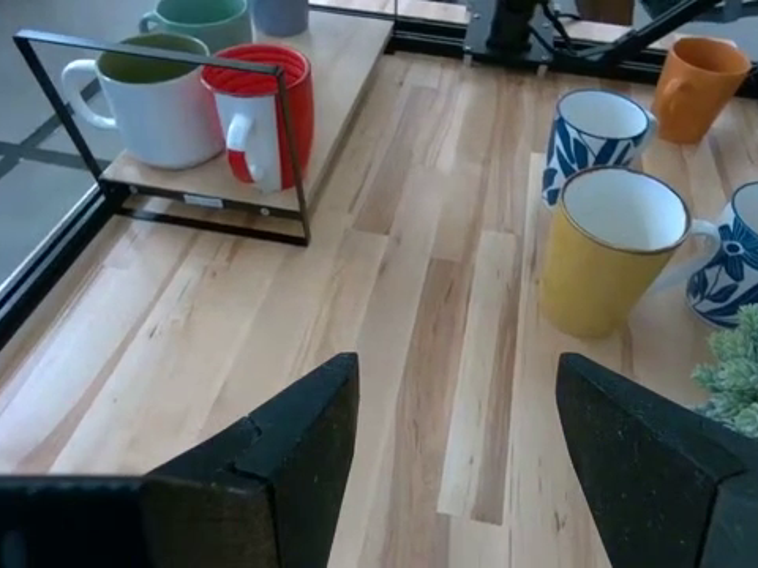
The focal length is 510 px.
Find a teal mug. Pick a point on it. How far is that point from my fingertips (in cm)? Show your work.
Where the fingertips would meet: pixel (466, 377), depth ≈ 11.0 cm
Teal mug: pixel (213, 29), depth ≈ 47.2 cm
Forward = object depth − fingertip depth = 47.2 − 11.0 = 36.2 cm
Right of the fingertips ≈ -20.1 cm
Down from the fingertips ≈ -26.0 cm
Distance = √(forward² + right² + down²) = √(36.2² + (-20.1)² + (-26.0)²) = 48.9 cm
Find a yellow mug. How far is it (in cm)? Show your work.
Pixel: (624, 223)
Edges: (540, 298), (674, 191)
Size in pixels = √((674 − 540)² + (298 − 191)²) = 171 px
Physical size ≈ 13.4 cm
Distance = focal length × physical size / size in pixels = 510 × 13.4 / 171 = 40.0 cm
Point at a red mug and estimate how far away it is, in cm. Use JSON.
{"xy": [248, 103], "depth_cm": 38.3}
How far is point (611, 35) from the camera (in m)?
0.778
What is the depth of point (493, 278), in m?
0.479
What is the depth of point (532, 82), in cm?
71.3
